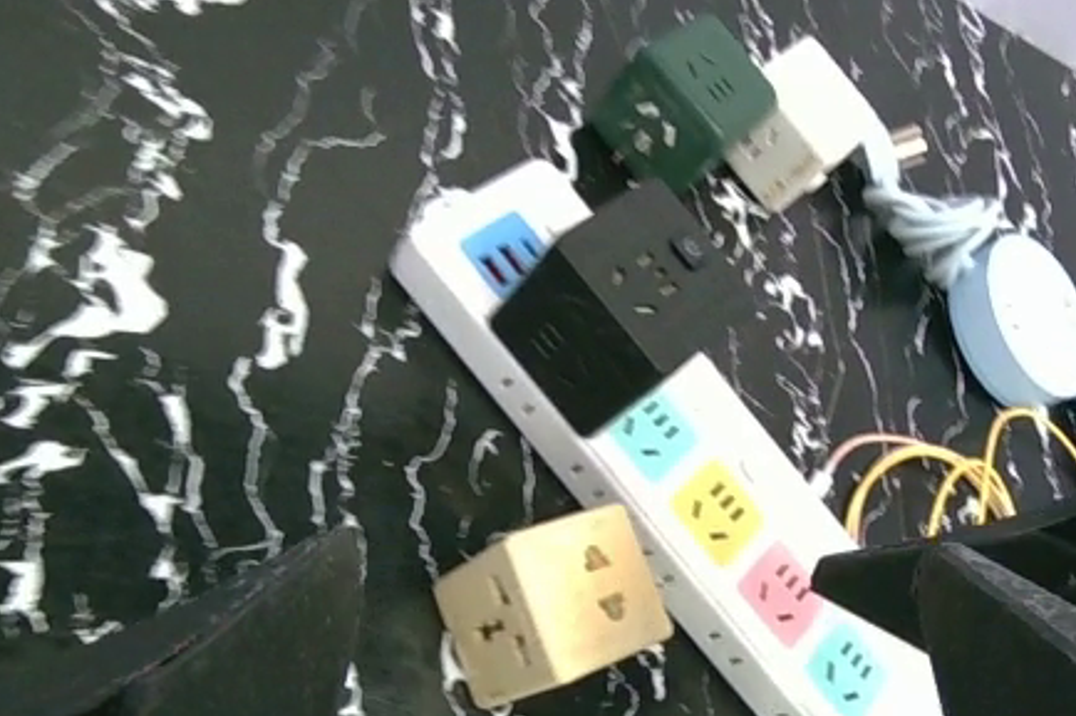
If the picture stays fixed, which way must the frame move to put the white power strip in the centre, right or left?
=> Right
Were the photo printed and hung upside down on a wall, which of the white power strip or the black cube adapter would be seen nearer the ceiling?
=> The white power strip
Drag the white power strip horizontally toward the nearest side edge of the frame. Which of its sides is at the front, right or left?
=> Right
